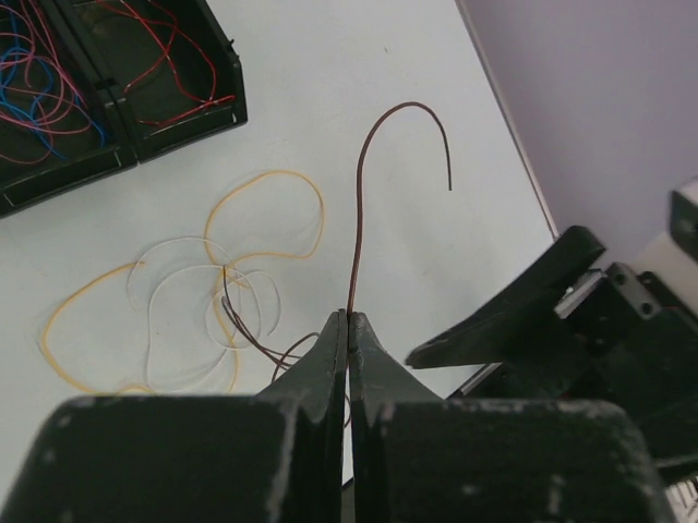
[INFO] depth to the spot at 666,23: 54 cm
[INFO] depth to the spot at 652,312: 20 cm
[INFO] depth to the spot at 469,360: 27 cm
[INFO] depth to the spot at 500,110: 69 cm
